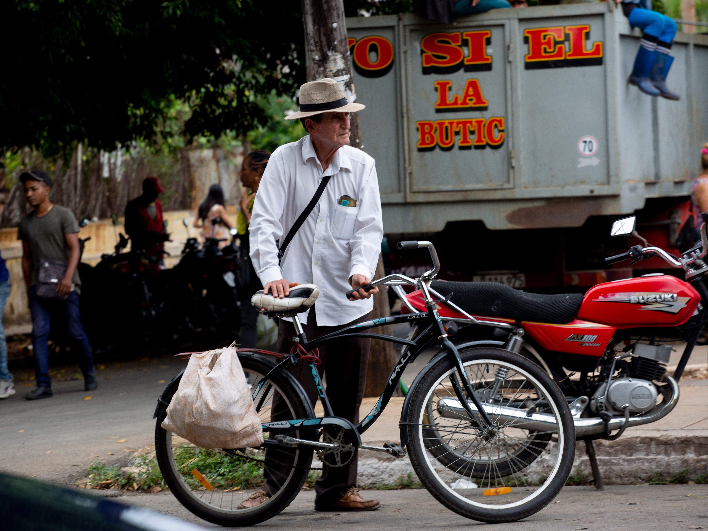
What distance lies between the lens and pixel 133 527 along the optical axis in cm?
344

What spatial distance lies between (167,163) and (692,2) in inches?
615

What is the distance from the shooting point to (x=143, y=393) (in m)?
15.1

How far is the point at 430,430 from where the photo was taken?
7.43m

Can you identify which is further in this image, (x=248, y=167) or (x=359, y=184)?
(x=248, y=167)

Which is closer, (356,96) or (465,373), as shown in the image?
(465,373)

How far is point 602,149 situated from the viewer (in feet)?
49.8

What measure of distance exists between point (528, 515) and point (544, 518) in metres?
0.29

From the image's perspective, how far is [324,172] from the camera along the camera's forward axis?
787cm

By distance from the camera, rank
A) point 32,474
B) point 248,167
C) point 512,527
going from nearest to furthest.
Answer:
1. point 512,527
2. point 32,474
3. point 248,167

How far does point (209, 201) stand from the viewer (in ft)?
102

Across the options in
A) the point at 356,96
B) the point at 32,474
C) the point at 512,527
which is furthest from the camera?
the point at 356,96

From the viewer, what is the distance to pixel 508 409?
7.63 m

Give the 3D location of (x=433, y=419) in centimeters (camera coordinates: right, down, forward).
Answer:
(34, 66, 748)

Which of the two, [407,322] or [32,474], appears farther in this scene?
[32,474]

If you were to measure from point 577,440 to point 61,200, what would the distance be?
3051 cm

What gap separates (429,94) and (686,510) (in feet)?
26.4

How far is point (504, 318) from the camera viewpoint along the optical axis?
27.1 feet

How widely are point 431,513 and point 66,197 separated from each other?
31.1 metres

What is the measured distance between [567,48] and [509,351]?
802cm

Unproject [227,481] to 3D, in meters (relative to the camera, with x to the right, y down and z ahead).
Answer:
(-0.58, 0.99, 8.04)

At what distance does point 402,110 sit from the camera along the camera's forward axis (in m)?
15.4

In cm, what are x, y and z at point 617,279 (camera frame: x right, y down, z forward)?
(234, 12, 1551)
